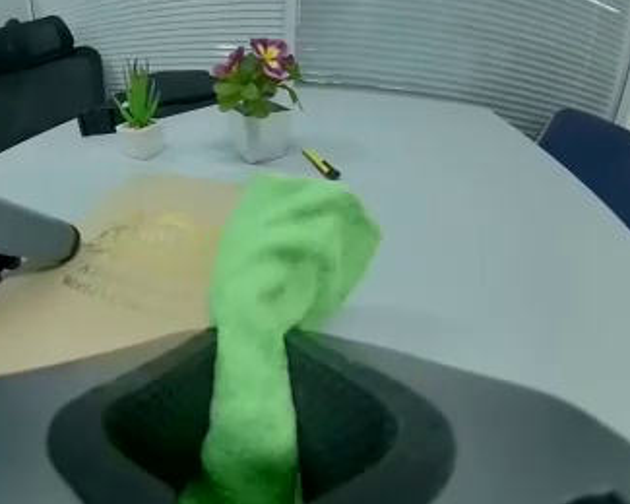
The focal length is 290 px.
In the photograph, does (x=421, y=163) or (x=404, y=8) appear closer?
(x=421, y=163)

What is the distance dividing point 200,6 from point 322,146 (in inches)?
26.35

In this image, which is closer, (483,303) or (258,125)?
(483,303)

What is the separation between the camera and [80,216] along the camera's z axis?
0.771ft

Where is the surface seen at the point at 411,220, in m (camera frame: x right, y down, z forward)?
(0.095, -0.029, 0.287)

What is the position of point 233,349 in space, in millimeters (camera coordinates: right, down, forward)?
(-27, 35, 100)

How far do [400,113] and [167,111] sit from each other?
499 mm

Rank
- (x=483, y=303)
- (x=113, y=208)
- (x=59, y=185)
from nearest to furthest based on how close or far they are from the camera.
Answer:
(x=113, y=208), (x=483, y=303), (x=59, y=185)

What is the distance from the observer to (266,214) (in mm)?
119

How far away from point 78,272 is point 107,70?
107.1cm

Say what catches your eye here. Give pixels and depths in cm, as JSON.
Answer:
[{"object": "bright green fleecy cloth", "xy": [287, 258], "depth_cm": 11.5}]

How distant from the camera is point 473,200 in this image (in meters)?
0.33

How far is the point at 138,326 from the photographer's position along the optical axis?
0.12 meters

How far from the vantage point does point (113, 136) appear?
397 millimetres

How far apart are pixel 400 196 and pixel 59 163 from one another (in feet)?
1.53

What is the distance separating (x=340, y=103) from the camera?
0.62 m

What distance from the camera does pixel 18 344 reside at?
98mm

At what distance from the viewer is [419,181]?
352mm
